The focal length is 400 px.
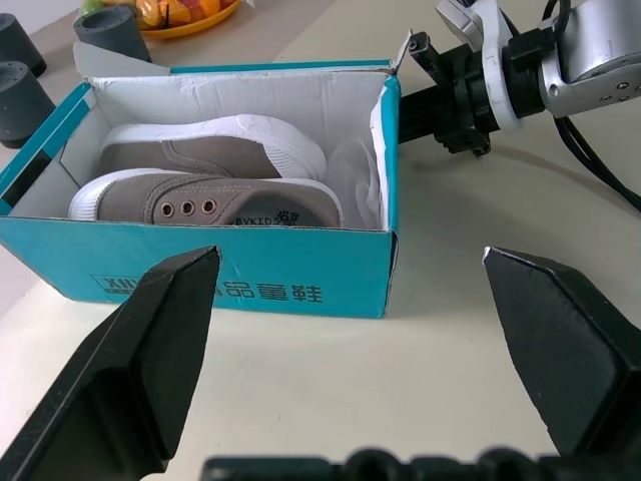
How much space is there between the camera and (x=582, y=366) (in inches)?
2.61

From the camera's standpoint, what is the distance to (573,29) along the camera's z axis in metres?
0.208

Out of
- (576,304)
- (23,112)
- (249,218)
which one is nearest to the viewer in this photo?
(576,304)

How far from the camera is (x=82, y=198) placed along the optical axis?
20.2cm

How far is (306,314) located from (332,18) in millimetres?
365

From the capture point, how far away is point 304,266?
18.0 centimetres

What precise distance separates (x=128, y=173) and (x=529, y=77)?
225mm

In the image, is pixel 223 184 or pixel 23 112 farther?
pixel 23 112

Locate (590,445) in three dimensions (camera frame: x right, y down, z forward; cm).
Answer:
(4.5, 3.4, 6.5)

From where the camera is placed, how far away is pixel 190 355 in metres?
0.079

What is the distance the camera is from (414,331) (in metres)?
0.207

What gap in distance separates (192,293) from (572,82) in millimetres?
225

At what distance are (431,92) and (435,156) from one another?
54mm

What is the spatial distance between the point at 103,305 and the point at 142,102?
5.05 inches

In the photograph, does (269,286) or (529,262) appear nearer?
(529,262)

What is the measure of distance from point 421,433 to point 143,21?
482mm

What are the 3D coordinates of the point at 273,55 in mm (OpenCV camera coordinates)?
(-47, -189, 398)

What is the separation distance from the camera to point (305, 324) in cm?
21.4

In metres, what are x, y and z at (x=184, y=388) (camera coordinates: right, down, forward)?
(-0.026, 0.028, 0.075)

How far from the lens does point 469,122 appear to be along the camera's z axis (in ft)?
0.778

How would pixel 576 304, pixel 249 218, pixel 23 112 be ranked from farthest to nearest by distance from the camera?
1. pixel 23 112
2. pixel 249 218
3. pixel 576 304

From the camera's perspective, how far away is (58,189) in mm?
215

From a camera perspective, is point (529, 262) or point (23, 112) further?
point (23, 112)
